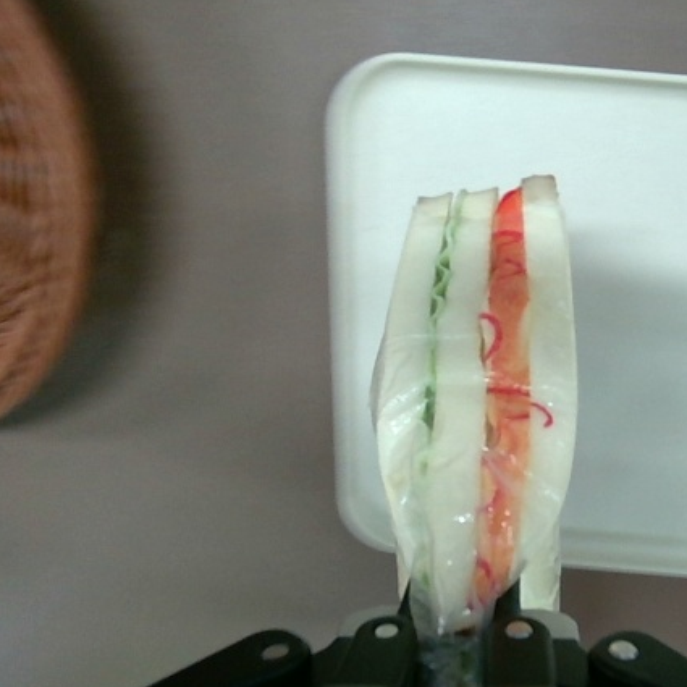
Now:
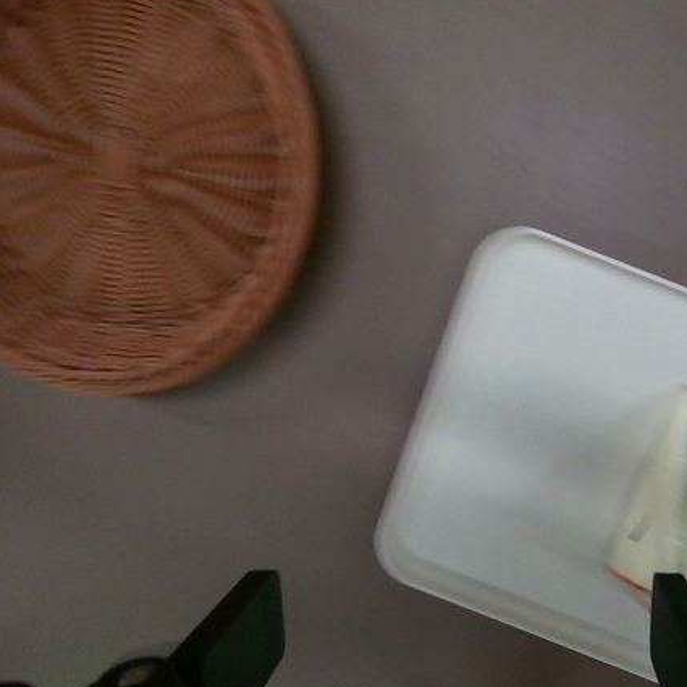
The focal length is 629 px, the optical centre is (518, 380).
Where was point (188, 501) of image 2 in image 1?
[119, 530]
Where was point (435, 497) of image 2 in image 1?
hidden
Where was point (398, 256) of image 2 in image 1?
[235, 152]
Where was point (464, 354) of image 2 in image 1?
[365, 256]
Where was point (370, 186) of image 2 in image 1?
[161, 66]
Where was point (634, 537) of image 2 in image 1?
[648, 418]
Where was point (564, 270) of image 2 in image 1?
[454, 100]
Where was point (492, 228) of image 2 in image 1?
[340, 72]
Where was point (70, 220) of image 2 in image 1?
out of view
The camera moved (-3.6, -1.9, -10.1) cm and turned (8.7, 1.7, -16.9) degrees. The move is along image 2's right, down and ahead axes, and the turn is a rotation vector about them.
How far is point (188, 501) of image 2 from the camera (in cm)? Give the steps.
Same point in image 1: (119, 530)
Lens distortion: small
With the camera's turn undone = (119, 530) rotated by (-8.7, -1.7, 16.9) degrees = (36, 503)
Parallax in x = 36 - 188 = -152 px
Pixels from centre = 36 - 518 = -482 px
Depth = (focal length × move right - pixels from centre × move ahead) / parallax = (629 × (-3.6) - (-482) × (-10.1)) / (-152) = (-2264.4 - 4868.2) / (-152) = -7132.6 / (-152) = 46.9 cm
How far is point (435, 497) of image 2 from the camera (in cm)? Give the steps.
Same point in image 1: hidden, so can't triangulate
Depth ≈ 44.8 cm
